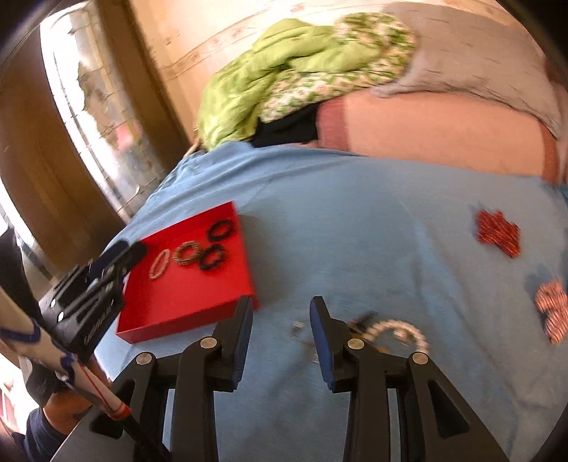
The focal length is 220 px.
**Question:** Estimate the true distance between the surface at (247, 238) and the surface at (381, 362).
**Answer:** 34.0 centimetres

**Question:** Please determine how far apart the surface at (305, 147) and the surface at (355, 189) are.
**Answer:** 25.3 centimetres

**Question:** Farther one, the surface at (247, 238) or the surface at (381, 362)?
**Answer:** The surface at (247, 238)

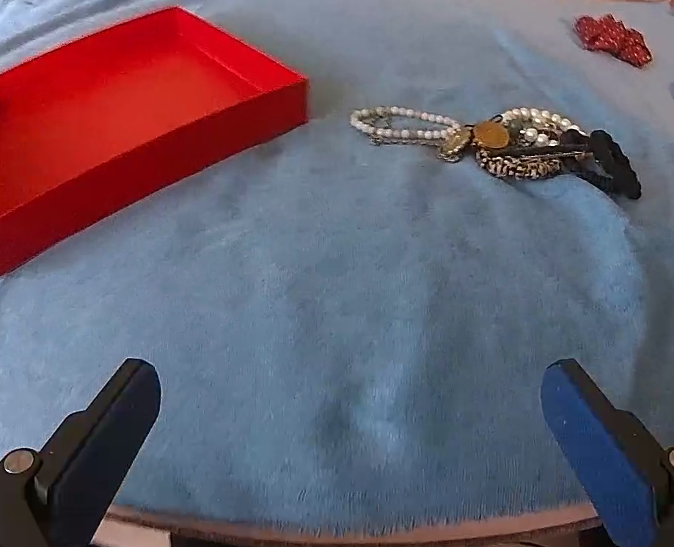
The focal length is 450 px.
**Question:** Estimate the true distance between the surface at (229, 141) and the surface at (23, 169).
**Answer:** 16.7 centimetres

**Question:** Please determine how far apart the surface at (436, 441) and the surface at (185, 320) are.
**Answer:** 12.6 centimetres

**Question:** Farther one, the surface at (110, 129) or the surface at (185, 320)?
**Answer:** The surface at (110, 129)

